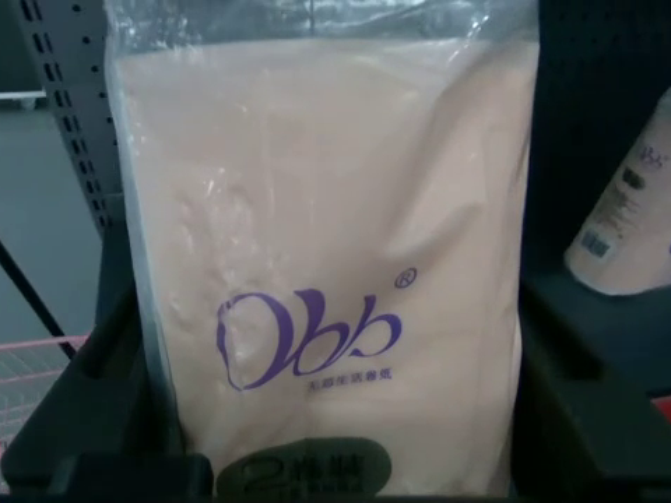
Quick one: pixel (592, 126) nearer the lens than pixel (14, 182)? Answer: yep
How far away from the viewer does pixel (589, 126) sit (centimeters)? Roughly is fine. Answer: 61 cm
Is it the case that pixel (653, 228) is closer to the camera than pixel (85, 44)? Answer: nope
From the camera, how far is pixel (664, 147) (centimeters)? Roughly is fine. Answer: 41 cm
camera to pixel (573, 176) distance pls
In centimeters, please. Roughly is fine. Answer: 65 cm
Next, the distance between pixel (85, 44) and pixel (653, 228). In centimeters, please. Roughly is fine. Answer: 54 cm
